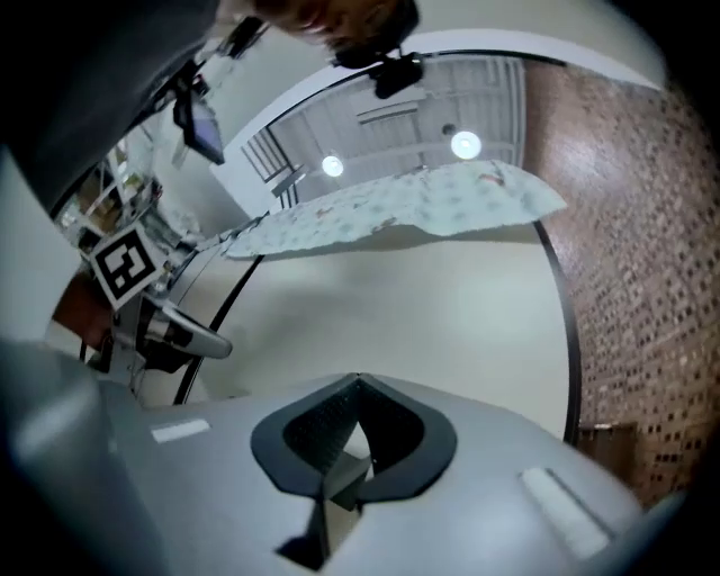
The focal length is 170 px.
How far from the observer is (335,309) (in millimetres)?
323

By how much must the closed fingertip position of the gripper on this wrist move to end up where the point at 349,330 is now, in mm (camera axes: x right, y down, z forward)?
(-11, 20, 180)

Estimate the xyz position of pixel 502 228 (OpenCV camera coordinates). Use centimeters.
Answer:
(26.3, -10.9, 25.0)

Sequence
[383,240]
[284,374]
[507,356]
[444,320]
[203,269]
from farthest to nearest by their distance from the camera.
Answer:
[203,269] > [383,240] > [284,374] > [444,320] > [507,356]

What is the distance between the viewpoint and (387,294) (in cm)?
29.1

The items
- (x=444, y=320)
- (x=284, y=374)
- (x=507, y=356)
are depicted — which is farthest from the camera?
(x=284, y=374)

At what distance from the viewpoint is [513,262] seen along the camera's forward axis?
21.3 centimetres

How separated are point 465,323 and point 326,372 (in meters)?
0.22

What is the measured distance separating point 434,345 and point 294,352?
255 millimetres

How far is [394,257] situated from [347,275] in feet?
0.34

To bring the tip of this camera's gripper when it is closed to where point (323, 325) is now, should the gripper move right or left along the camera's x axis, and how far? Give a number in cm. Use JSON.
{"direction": "left", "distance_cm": 6.2}

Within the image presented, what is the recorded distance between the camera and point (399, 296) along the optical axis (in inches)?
10.92

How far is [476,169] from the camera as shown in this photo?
34.6 centimetres

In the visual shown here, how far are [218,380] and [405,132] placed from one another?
2.29m

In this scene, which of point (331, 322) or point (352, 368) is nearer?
point (352, 368)

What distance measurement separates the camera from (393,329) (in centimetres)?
25.3

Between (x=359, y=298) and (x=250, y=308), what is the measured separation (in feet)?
1.13

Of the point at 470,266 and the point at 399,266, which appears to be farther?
the point at 399,266

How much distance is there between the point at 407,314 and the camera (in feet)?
0.84

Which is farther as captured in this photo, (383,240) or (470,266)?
(383,240)

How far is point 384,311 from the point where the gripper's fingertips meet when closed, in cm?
17.7

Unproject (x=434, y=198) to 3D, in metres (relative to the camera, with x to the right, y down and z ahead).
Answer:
(0.180, -0.214, 0.361)

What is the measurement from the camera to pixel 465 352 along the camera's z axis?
7.50 inches

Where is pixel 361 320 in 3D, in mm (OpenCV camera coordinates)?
(3, 55, 286)

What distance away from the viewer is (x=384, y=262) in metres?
0.33

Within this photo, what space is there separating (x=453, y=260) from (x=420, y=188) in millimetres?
256

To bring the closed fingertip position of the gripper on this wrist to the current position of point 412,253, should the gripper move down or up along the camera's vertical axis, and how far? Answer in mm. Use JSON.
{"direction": "up", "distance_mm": 118}
